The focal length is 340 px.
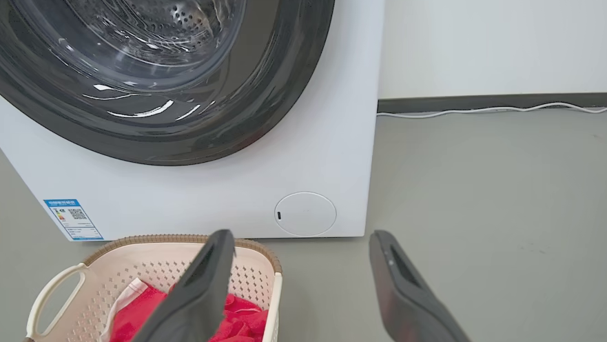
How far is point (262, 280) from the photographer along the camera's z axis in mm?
435

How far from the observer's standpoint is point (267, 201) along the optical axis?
1.813 ft

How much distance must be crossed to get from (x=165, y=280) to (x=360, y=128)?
1.212 ft

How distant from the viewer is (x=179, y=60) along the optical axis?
43.3 centimetres

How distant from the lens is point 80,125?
0.459m

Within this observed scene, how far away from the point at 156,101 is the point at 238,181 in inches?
6.45

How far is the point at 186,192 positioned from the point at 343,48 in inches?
12.76

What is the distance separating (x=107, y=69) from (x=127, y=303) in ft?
1.097

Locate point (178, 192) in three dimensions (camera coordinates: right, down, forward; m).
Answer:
(-0.204, 0.035, 0.552)

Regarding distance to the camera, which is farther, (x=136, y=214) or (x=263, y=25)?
(x=136, y=214)

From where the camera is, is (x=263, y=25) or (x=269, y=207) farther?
(x=269, y=207)

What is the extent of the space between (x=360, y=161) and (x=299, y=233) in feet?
0.586

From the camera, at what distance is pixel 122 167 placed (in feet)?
1.734

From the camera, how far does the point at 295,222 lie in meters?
0.579

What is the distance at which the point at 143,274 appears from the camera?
50.5 centimetres

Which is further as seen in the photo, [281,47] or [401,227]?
[401,227]

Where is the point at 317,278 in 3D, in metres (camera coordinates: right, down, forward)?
(0.023, 0.177, 0.542)

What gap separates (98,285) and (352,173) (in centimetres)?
40.7

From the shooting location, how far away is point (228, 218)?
58.1 cm

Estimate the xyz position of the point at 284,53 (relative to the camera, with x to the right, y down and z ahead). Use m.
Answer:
(-0.022, -0.129, 0.395)

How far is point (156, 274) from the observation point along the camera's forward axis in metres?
0.504
